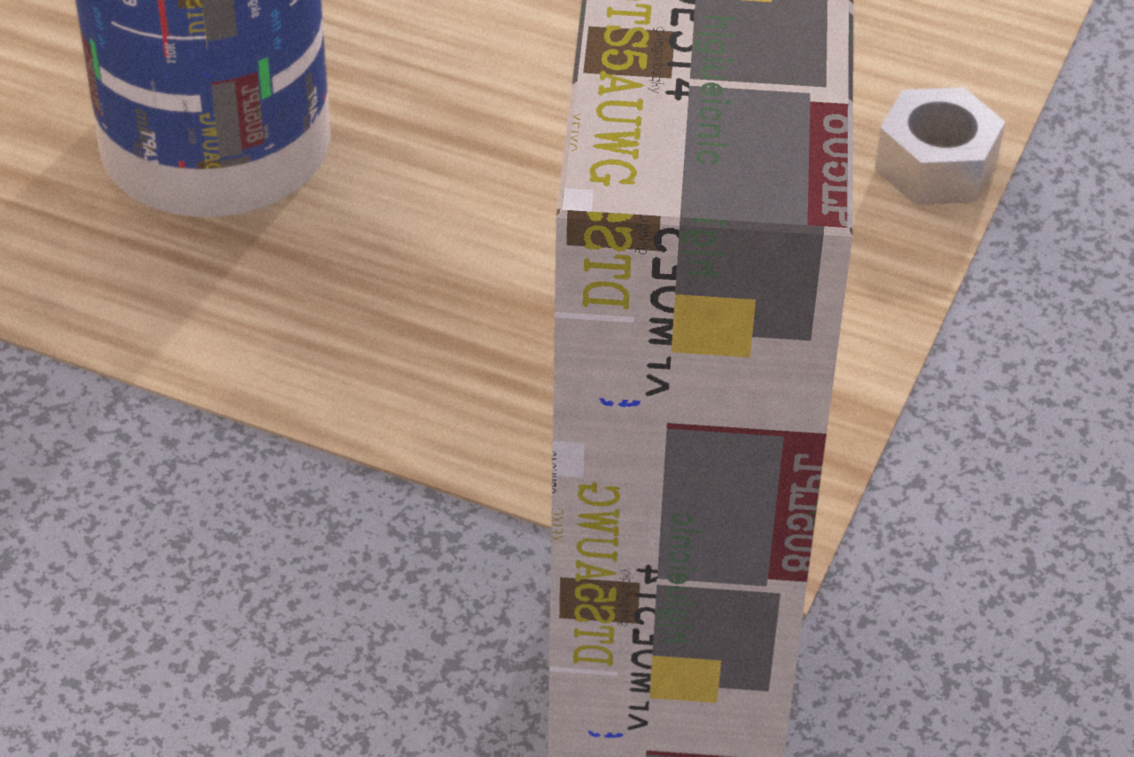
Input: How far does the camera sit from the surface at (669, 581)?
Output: 403 mm
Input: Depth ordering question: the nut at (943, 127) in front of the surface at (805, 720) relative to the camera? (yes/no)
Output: no
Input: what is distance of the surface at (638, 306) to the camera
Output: 359 mm
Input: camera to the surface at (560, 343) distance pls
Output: 365 mm
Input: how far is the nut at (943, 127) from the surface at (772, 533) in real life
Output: 245 mm
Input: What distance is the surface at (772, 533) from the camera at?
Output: 392 mm
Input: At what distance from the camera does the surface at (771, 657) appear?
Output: 415 mm
